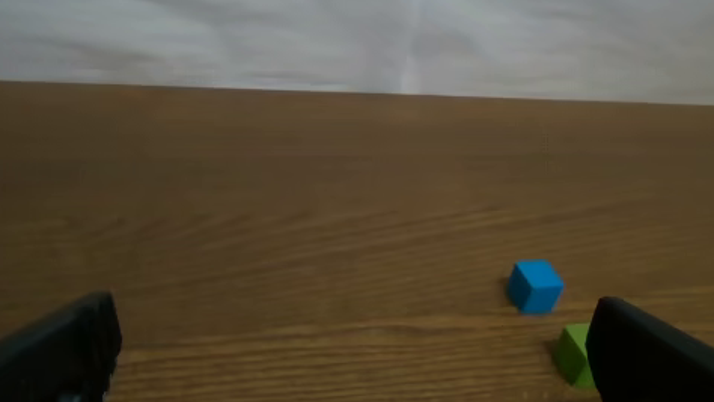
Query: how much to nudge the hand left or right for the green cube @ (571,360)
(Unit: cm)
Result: For the green cube @ (571,360): 13.3cm right.
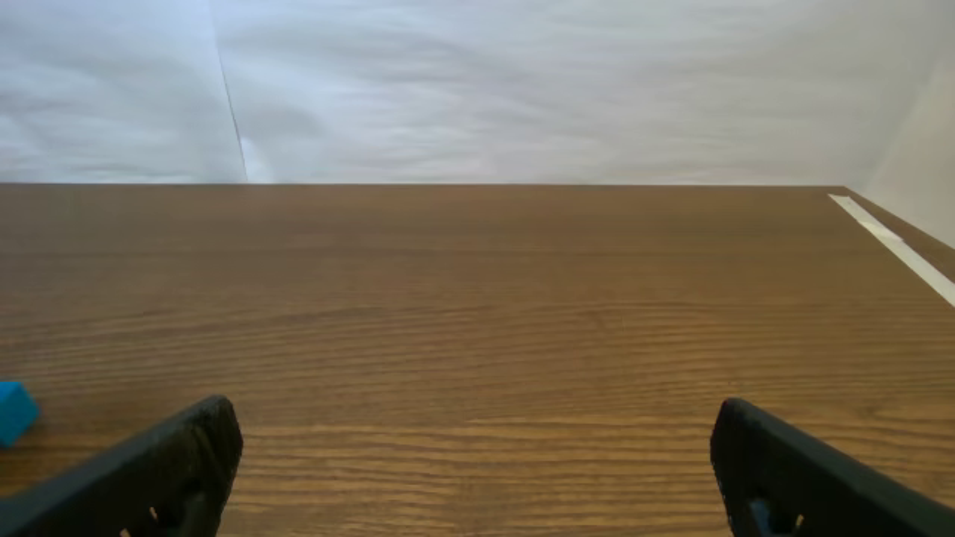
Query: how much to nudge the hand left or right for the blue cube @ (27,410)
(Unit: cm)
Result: For the blue cube @ (27,410): 28.0cm left.
